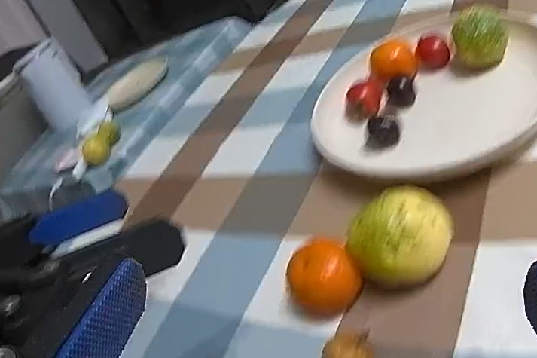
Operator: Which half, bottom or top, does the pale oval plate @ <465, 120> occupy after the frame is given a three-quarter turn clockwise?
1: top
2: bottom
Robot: 1
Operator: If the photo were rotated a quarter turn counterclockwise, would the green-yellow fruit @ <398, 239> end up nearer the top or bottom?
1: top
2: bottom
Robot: 1
